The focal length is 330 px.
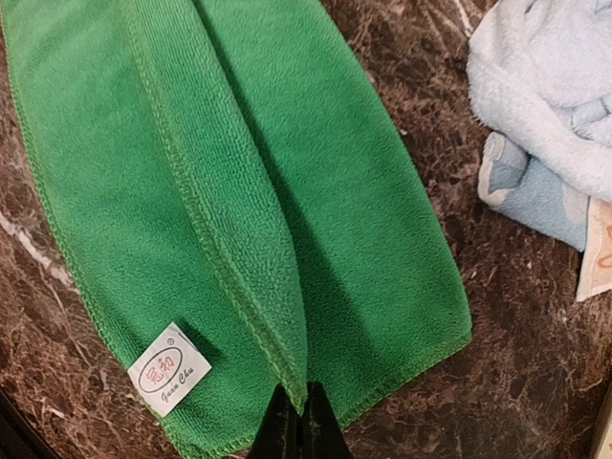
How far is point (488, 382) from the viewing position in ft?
0.51

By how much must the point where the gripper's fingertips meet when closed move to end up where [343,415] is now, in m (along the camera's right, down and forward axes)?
(0.021, 0.034, 0.041)

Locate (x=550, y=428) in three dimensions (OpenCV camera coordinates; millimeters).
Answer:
(196, 154, 168)

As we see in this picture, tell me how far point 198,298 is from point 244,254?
3.0 centimetres

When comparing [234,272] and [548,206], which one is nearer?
[234,272]

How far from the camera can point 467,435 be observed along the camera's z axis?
15.4 centimetres

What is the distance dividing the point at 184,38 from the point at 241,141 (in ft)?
0.18

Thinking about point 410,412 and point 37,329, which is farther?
point 410,412

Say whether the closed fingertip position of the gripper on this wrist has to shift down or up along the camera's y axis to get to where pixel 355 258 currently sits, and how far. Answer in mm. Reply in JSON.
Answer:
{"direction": "up", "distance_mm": 40}

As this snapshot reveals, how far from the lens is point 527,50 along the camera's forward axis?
0.13 metres

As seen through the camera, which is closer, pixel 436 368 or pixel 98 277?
pixel 98 277

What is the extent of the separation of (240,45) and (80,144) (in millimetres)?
83

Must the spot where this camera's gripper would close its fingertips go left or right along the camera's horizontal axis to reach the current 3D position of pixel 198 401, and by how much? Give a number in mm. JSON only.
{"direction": "left", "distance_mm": 42}

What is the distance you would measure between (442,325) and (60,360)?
18.6cm

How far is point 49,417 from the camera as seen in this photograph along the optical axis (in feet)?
0.39

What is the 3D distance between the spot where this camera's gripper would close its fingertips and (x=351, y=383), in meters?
0.05

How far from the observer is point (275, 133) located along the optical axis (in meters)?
0.13

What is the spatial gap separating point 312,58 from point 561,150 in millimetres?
133

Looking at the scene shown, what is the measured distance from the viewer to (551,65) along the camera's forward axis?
0.13m

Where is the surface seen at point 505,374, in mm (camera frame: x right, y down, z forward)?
(126, 87, 157)

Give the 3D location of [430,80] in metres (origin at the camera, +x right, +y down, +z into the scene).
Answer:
(0.068, -0.077, 0.147)

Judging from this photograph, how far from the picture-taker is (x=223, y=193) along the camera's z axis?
118 mm

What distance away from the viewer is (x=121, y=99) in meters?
0.12

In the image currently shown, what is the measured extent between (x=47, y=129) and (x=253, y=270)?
11.8cm

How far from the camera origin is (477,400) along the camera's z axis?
0.15 m
